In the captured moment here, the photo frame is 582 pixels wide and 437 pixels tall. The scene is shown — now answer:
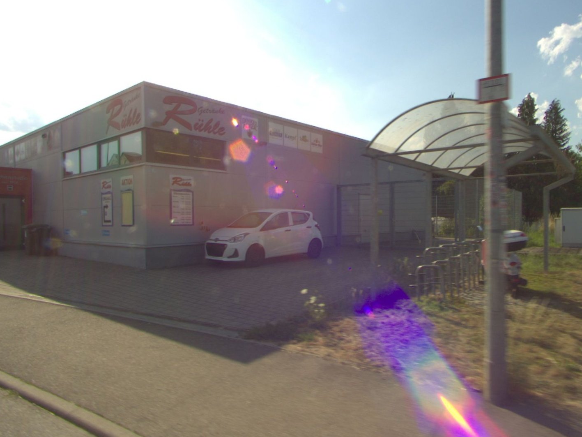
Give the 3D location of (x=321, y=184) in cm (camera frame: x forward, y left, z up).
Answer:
(1602, -123, 130)

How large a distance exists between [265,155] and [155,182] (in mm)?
4126

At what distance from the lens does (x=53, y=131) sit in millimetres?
15492

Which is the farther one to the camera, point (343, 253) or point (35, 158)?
point (35, 158)

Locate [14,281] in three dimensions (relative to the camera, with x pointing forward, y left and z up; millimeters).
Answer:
(10137, 6634, -1463)

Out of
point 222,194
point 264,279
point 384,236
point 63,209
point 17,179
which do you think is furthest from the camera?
point 384,236

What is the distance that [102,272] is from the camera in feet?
34.4

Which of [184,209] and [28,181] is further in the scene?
[28,181]

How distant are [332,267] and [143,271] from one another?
4.71 meters

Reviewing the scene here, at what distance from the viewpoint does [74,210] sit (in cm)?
1421

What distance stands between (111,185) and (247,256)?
190 inches

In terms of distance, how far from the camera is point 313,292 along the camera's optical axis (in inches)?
297

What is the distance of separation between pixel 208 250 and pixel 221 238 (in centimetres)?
57

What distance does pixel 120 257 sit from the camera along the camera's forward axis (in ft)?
38.3

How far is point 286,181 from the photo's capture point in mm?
14568

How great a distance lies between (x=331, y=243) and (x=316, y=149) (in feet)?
12.1

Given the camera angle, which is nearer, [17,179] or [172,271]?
[172,271]

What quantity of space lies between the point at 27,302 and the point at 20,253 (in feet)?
28.3

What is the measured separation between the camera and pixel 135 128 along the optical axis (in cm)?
1109

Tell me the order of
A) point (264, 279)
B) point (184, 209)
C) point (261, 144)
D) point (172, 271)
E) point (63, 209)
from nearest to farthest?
1. point (264, 279)
2. point (172, 271)
3. point (184, 209)
4. point (261, 144)
5. point (63, 209)

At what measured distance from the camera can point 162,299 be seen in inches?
296

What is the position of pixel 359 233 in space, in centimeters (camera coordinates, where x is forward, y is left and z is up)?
(1799, -310, -64)

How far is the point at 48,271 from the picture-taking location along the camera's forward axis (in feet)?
36.5
